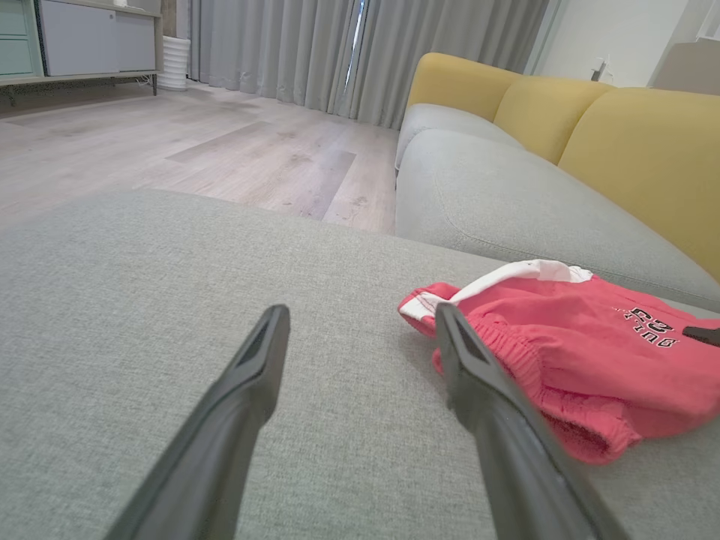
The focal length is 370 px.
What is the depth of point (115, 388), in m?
0.176
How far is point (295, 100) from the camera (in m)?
3.416
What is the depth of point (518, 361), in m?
0.180
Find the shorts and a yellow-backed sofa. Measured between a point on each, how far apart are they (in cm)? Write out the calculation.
Shorts: pixel (577, 352), depth ≈ 18.3 cm
Yellow-backed sofa: pixel (668, 143), depth ≈ 92.4 cm
Gap across the image ≈ 80.8 cm
Depth gap = 92.4 − 18.3 = 74.1 cm
Distance = √(gap across the image² + depth gap²) = √(80.8² + 74.1²) = 109.6 cm
